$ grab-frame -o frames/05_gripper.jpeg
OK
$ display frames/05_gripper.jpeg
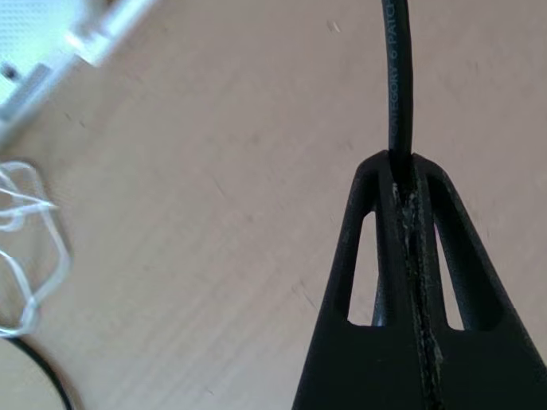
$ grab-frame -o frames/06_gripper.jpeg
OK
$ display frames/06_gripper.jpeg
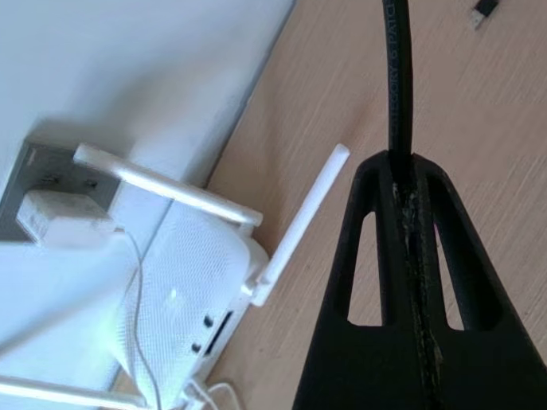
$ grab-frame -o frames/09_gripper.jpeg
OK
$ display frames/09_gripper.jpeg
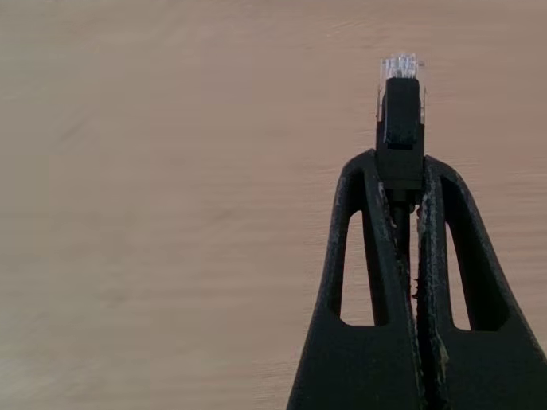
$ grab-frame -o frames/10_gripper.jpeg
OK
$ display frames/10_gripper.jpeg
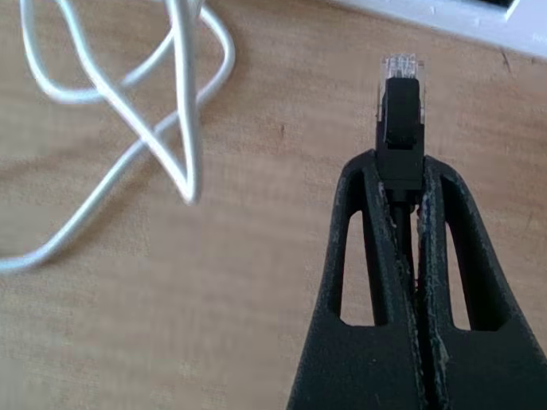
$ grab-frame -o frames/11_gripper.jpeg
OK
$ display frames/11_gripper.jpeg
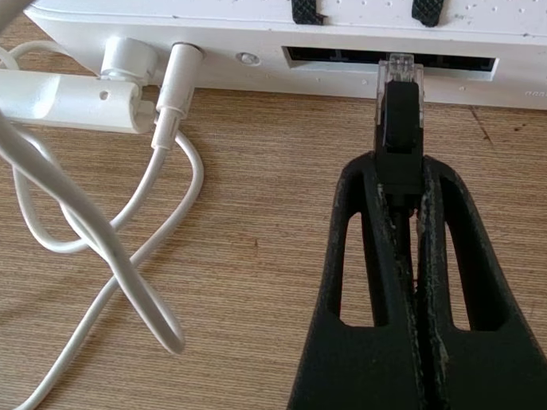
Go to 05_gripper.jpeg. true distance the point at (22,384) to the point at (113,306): 10.0 cm
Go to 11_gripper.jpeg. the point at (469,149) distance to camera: 14.9 cm
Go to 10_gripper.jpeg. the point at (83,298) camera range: 16.2 cm
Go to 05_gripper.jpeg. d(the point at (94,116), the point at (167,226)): 9.7 cm
